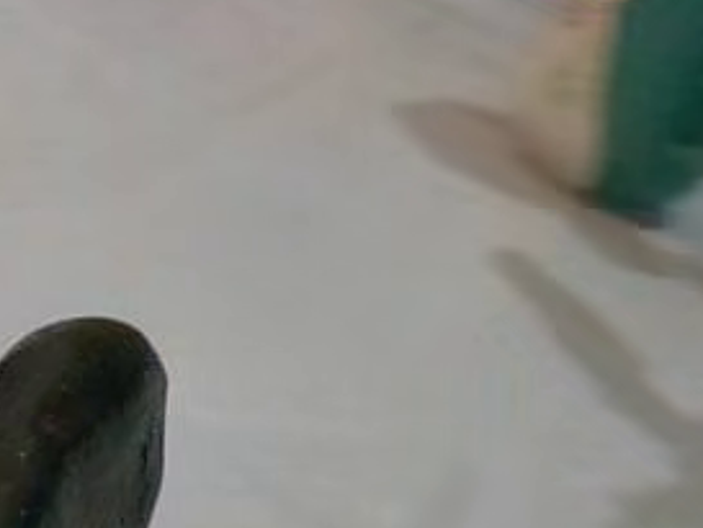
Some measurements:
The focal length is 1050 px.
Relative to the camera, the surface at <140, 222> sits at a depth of 24.4 cm.
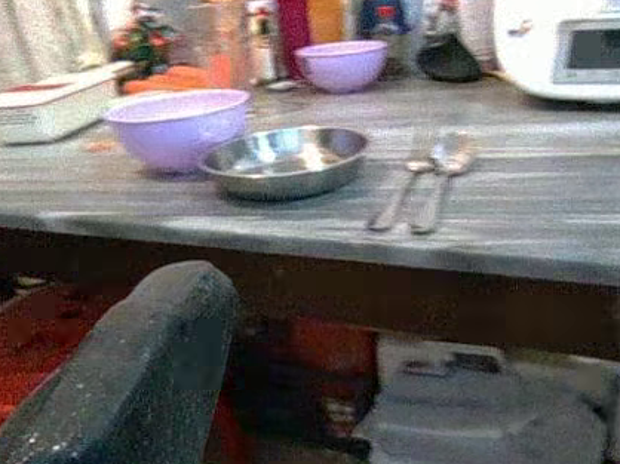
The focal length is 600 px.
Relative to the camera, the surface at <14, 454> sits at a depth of 5.7 cm.
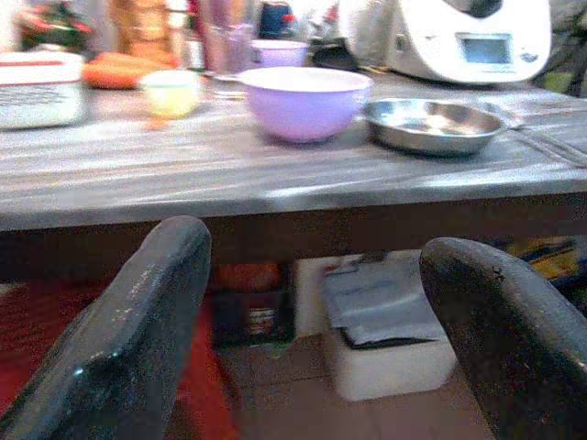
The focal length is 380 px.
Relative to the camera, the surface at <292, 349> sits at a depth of 103.5 cm.
